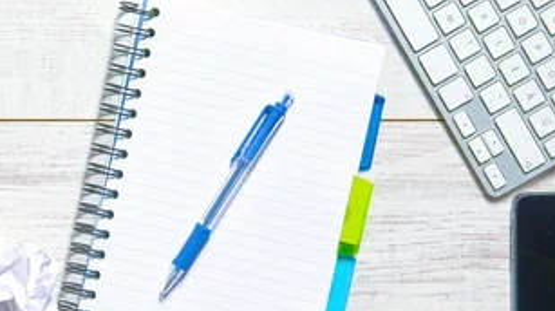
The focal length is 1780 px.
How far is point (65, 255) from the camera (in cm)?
107.0
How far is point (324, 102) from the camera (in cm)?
106.3
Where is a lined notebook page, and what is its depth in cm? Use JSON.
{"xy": [270, 208], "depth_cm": 106.7}
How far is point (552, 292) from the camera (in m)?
1.078
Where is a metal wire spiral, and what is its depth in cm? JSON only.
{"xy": [107, 154], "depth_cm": 105.9}
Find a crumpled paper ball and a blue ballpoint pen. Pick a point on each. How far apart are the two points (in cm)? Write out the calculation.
Crumpled paper ball: pixel (18, 301), depth ≈ 104.7 cm
Blue ballpoint pen: pixel (228, 187), depth ≈ 106.0 cm
Difference in the image plane ≈ 14.1 cm
Depth difference = 106.0 - 104.7 = 1.3 cm
Total distance = √(difference in the image plane² + depth difference²) = √(14.1² + 1.3²) = 14.2 cm
